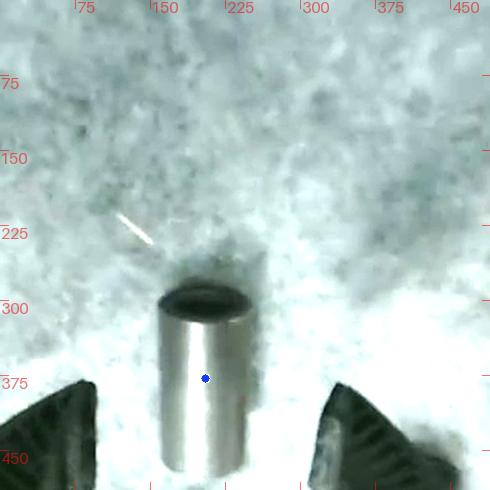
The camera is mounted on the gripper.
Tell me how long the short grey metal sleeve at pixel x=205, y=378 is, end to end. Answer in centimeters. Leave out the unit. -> 3.9
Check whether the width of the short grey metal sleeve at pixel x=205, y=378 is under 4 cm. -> yes
